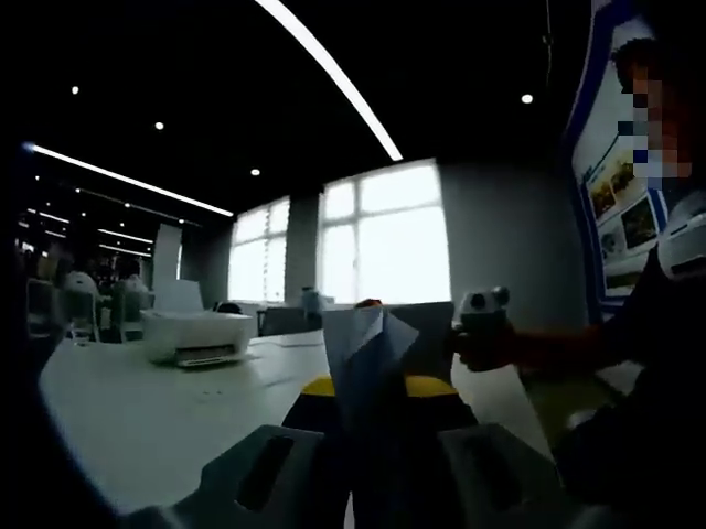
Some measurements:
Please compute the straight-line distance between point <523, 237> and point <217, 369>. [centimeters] 273.4 centimeters
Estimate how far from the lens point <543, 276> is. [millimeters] 2004 millimeters
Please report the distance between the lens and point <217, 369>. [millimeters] 502 millimeters
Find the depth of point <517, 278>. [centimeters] 213.8 centimeters
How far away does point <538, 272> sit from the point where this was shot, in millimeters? 2036 millimeters
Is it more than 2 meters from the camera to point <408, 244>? yep
